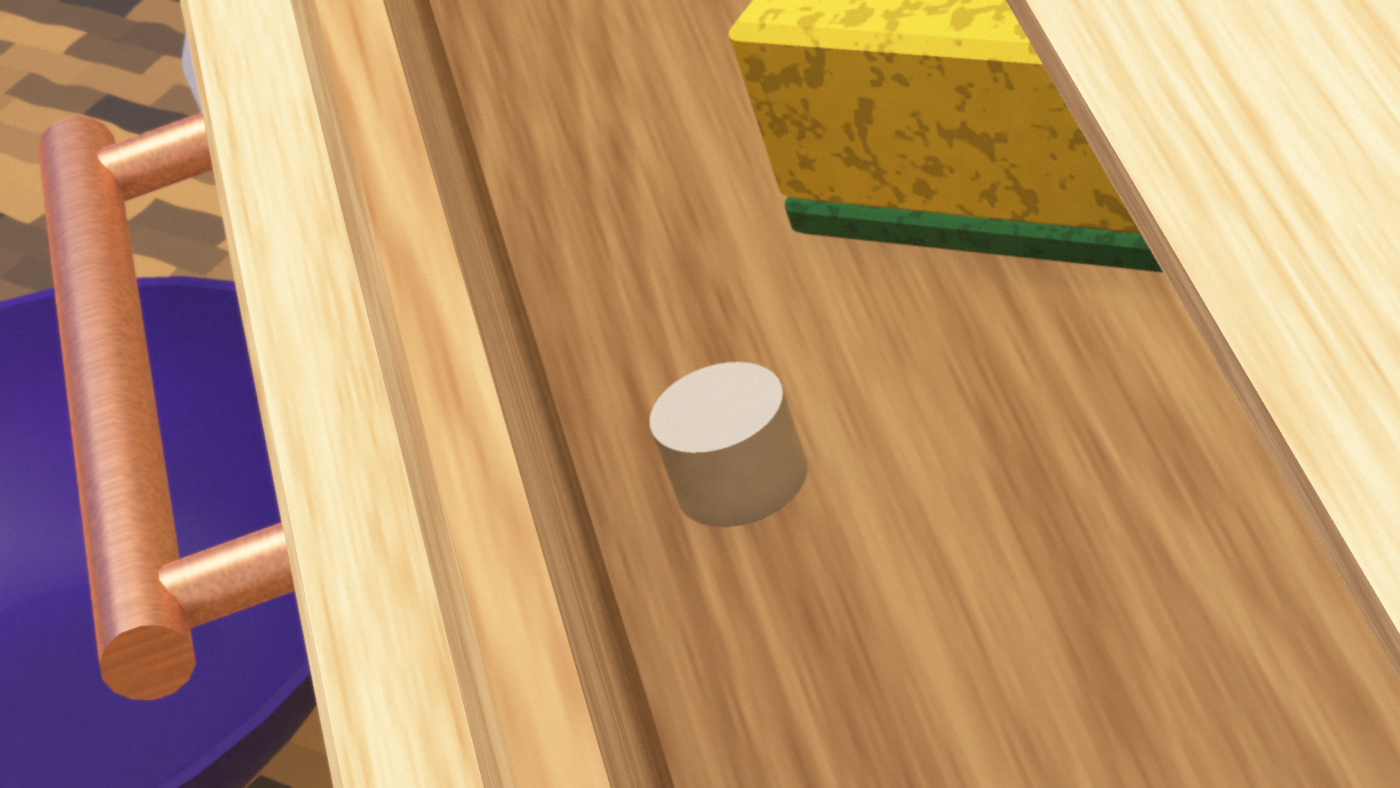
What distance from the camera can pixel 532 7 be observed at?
627mm

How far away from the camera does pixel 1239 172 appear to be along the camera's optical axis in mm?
311

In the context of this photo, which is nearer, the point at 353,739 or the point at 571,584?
the point at 353,739

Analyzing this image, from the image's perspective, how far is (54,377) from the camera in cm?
79.1

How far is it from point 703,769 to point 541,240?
129 mm

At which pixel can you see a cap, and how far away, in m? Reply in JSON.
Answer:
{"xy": [729, 444], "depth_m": 0.495}

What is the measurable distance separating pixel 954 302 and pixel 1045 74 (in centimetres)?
4.1

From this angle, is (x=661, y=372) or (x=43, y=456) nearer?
(x=661, y=372)

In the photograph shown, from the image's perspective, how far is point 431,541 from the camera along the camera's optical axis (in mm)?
329

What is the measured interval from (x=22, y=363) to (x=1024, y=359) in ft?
1.107

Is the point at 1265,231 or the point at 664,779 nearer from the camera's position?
the point at 1265,231

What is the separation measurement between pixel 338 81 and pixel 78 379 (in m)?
0.057

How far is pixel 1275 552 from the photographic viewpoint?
1.542ft

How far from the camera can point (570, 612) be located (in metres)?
0.363

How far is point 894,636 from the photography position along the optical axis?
478 mm

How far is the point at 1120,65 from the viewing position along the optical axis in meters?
0.329

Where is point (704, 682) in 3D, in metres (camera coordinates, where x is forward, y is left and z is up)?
(0.481, -0.001, -0.038)

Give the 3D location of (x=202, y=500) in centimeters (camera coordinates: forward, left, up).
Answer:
(77.5, 10.6, -2.3)
